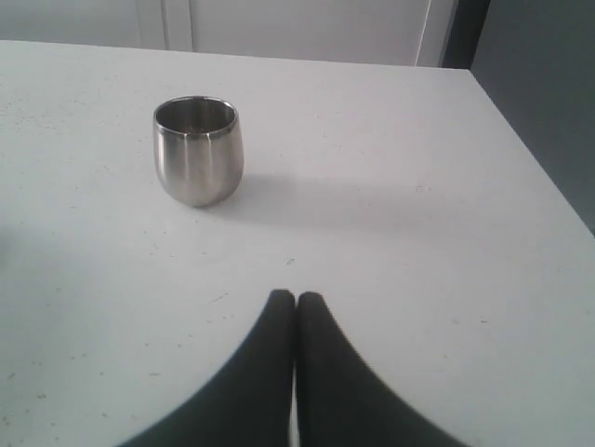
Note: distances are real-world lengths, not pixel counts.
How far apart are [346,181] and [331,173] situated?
0.02m

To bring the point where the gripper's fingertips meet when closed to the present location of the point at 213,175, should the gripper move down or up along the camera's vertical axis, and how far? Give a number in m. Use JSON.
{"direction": "up", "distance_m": 0.055}

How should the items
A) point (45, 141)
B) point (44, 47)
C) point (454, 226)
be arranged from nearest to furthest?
point (454, 226) < point (45, 141) < point (44, 47)

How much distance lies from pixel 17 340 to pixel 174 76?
0.42 m

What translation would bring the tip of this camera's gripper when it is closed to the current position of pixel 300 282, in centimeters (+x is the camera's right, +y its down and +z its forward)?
(0.4, 2.5, 21.5)

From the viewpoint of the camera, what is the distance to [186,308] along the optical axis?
0.31 metres

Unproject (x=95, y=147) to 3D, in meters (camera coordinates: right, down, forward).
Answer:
(-0.204, -0.057, 0.468)

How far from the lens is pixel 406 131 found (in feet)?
1.73

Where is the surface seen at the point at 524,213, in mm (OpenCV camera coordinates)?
(206, 8, 416)

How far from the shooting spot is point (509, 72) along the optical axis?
3.199ft

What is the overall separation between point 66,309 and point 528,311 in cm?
31.6

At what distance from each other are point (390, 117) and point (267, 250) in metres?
0.27

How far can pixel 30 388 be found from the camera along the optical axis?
0.861 ft

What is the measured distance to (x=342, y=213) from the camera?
0.40 metres

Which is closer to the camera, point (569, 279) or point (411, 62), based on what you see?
point (569, 279)

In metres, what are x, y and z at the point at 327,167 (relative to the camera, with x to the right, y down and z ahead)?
(0.032, -0.037, 0.461)

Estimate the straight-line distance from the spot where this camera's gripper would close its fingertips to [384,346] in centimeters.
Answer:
19.3

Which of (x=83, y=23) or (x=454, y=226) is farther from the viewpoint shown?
(x=83, y=23)

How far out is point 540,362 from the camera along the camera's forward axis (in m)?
0.29

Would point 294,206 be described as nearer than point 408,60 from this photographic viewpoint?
Yes

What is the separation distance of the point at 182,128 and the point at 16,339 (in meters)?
0.20

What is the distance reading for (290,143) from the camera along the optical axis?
19.47 inches

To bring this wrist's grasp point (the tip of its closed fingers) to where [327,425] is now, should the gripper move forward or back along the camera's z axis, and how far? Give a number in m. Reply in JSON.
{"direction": "back", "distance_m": 0.056}

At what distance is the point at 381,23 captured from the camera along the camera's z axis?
1.06 metres

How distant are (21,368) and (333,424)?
0.28 meters

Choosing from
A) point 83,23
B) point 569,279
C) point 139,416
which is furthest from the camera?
point 83,23

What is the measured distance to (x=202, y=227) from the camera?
378 millimetres
